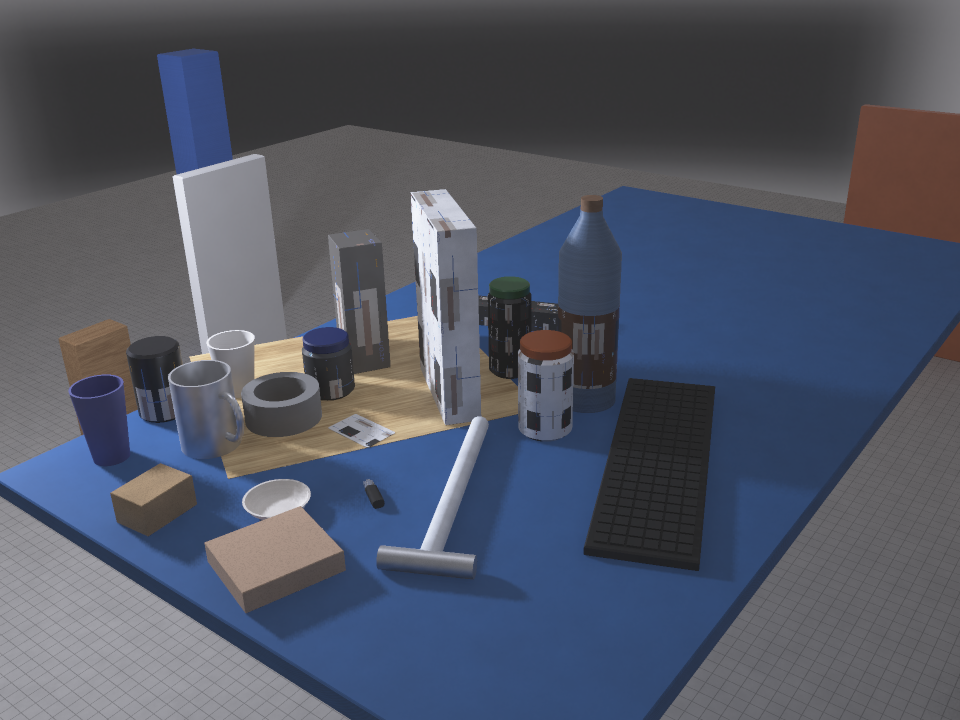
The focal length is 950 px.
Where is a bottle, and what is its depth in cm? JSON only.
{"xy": [591, 306], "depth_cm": 132.2}
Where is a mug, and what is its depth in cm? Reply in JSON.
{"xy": [206, 409], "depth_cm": 127.3}
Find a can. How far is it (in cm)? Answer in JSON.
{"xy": [153, 376], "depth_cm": 136.2}
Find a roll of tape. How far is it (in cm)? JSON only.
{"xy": [281, 412], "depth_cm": 133.6}
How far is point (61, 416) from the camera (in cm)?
334.1
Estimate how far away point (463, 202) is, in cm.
556.3
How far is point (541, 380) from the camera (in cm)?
127.9
